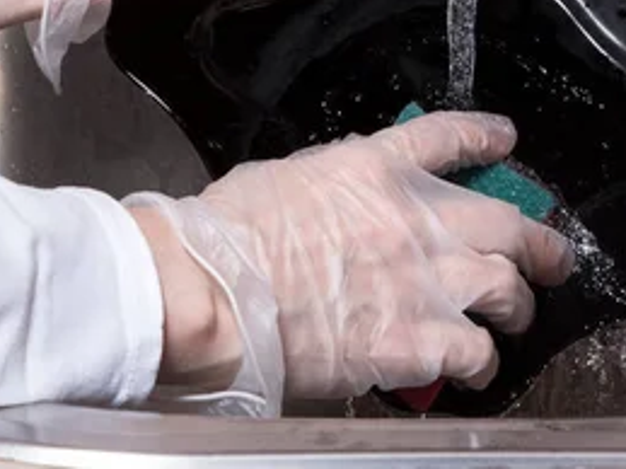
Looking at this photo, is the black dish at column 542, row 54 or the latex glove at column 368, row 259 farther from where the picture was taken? The black dish is farther.
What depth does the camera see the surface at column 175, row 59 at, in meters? Looks like 1.074 m.
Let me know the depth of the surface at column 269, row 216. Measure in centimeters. That's 94.9 cm.
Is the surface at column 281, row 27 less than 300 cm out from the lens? Yep.
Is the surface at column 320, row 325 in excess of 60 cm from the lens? Yep.
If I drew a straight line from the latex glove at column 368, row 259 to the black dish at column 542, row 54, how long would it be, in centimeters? I get 17.9 cm.
